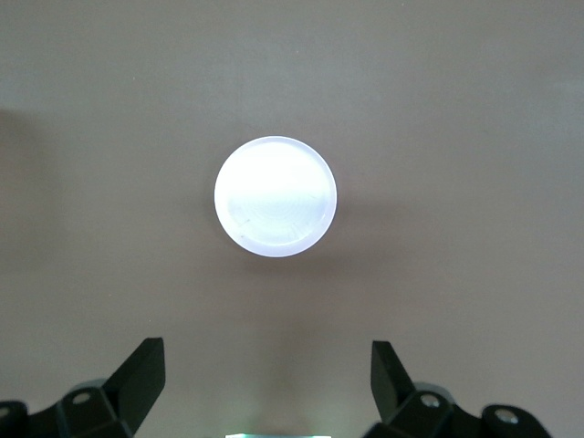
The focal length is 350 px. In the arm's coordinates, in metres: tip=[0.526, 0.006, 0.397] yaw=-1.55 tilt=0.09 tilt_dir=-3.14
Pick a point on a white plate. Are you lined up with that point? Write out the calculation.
White plate: pixel (275, 196)
Spot straight below the gripper: (285, 207)
Error right in the image ≈ -0.016 m
Error up in the image ≈ 0.018 m
Image right, in the arm's axes = (cos(yaw), sin(yaw)) = (cos(-1.55), sin(-1.55)) = (0.021, -1.000)
Image up, in the arm's axes = (-sin(yaw), cos(yaw)) = (1.000, 0.021)
Move = error right × image right + error up × image up = -0.016 × (0.021, -1.000) + 0.018 × (1.000, 0.021) = (0.018, 0.016) m
New position = tip + move = (0.526, 0.006) + (0.018, 0.016) = (0.544, 0.022) m
Distance to move = √(0.018² + 0.016²) = 0.024 m
Lined up (within 0.02 m)? 0.024 ≥ 0.02, so no
